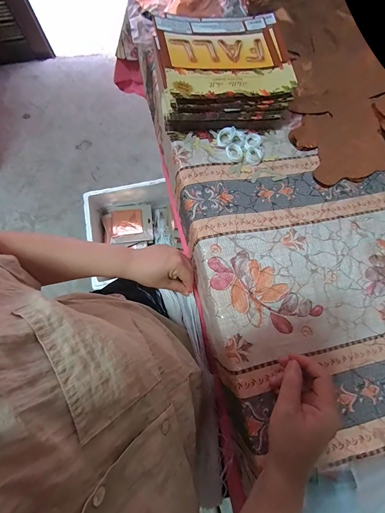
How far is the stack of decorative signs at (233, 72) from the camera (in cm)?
40.8
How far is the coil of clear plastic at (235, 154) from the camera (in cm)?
40.4
